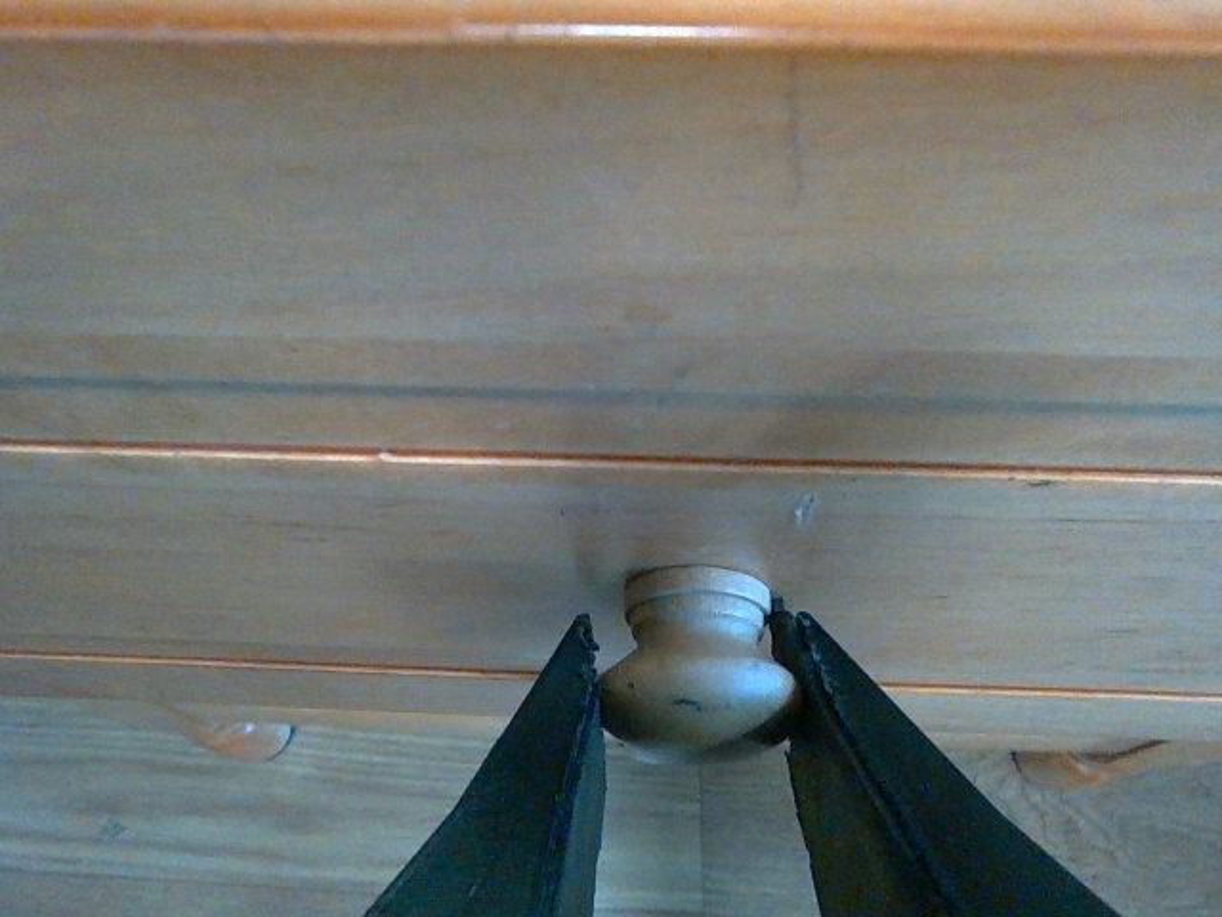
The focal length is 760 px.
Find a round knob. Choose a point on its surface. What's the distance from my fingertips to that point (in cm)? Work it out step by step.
Where the fingertips would meet: pixel (672, 638), depth ≈ 10.0 cm
Round knob: pixel (694, 696), depth ≈ 8.2 cm
Ahead = object depth − fingertip depth = 8.2 − 10.0 = -1.8 cm
Right of the fingertips ≈ 0.1 cm
Down from the fingertips ≈ 0.2 cm
Straight-line distance = √(ahead² + right² + down²) = √((-1.8)² + 0.1² + 0.2²) = 1.8 cm
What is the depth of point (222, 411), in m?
0.065
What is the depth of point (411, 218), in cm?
5.1
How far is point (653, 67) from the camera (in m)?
0.041
